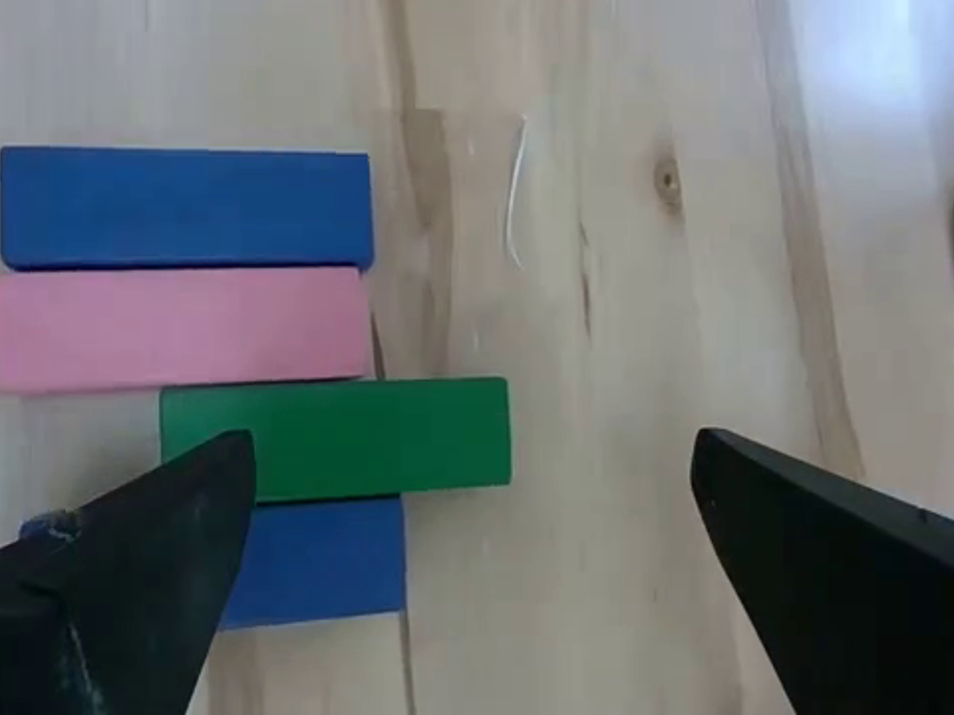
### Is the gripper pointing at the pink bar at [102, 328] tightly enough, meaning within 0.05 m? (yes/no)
no

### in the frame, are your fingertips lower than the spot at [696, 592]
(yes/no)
No.

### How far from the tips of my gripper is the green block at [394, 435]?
Around 0.035 m, I'd say.

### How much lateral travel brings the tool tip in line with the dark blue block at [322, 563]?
Roughly 0.032 m to the left.

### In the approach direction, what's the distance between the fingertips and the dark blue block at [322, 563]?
About 0.015 m, forward only.

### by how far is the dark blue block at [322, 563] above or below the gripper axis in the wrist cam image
Moving 0.032 m down aligns it.

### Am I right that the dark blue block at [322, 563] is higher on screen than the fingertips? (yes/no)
No.

